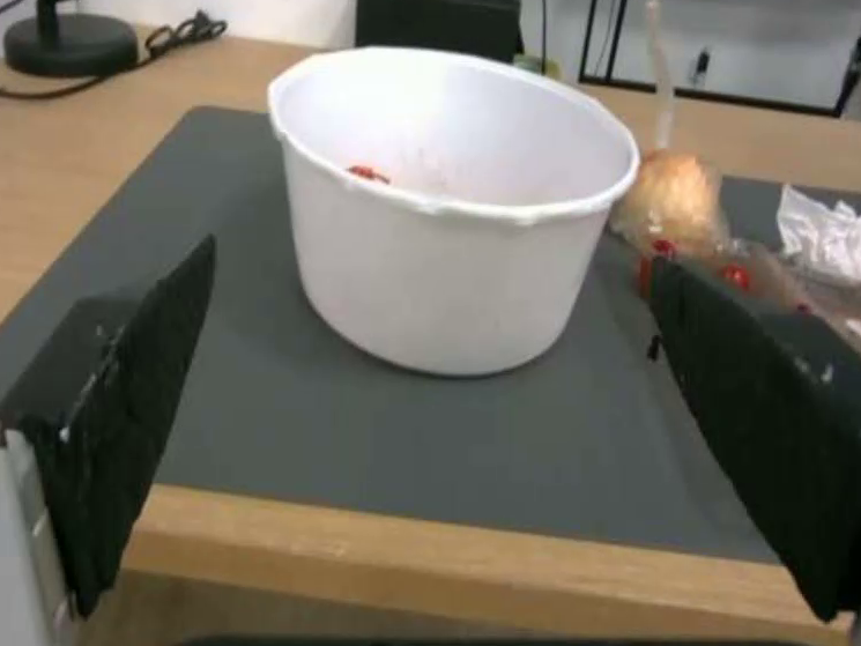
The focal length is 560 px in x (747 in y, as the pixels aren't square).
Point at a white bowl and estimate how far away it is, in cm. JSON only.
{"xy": [450, 268], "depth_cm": 28.8}
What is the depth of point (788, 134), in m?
0.739
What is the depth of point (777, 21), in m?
2.835
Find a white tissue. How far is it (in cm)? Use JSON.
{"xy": [838, 243], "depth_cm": 44.7}
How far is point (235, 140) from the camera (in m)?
0.552
